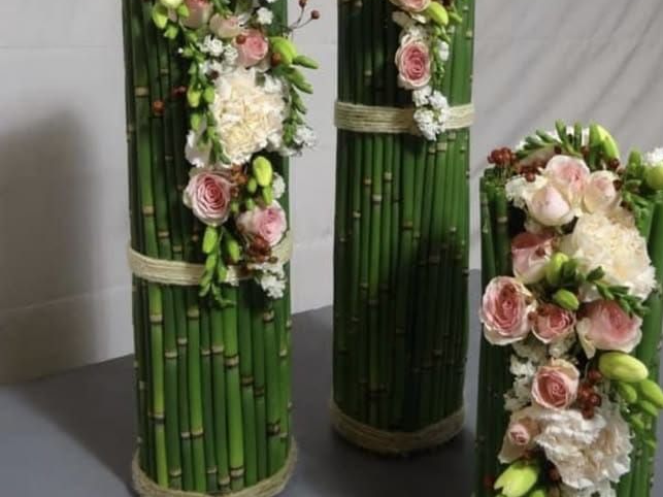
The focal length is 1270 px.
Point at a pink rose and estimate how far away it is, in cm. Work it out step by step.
Position in the image: (505, 310)
Endpoints: (503, 343), (508, 277)
Apparent span = sqrt((508 - 503)^2 + (343 - 277)^2) = 66 px
Real span: about 4.5 cm
Depth = focal length * real span / apparent span = 1270 * 4.5 / 66 = 86.6 cm
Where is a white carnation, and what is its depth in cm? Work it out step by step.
Position in the image: (612, 251)
Endpoints: (576, 222), (655, 286)
Apparent span = sqrt((655 - 576)^2 + (286 - 222)^2) = 102 px
Real span: about 6.8 cm
Depth = focal length * real span / apparent span = 1270 * 6.8 / 102 = 84.7 cm
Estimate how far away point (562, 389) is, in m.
0.851
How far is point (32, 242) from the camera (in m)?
1.315
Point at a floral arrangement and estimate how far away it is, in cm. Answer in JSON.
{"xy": [573, 348], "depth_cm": 87.5}
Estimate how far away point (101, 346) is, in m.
1.395
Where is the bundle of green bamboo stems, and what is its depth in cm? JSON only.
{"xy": [392, 167], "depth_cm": 106.3}
